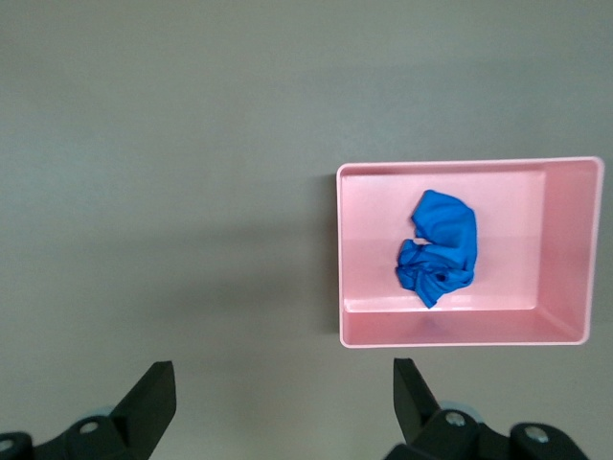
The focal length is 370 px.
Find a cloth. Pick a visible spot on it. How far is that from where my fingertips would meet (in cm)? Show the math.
Where the fingertips would meet: pixel (284, 366), depth ≈ 16.4 cm
Cloth: pixel (435, 268), depth ≈ 53.3 cm
Ahead = object depth - fingertip depth = 53.3 - 16.4 = 36.9 cm
Right of the fingertips ≈ 19.3 cm
Down from the fingertips ≈ -0.6 cm
Straight-line distance = sqrt(ahead^2 + right^2 + down^2) = sqrt(36.9^2 + 19.3^2 + (-0.6)^2) = 41.6 cm
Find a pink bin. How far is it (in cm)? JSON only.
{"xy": [537, 206], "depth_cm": 54.9}
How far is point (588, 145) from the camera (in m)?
0.53
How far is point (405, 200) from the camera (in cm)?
55.6
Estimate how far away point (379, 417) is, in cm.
61.6
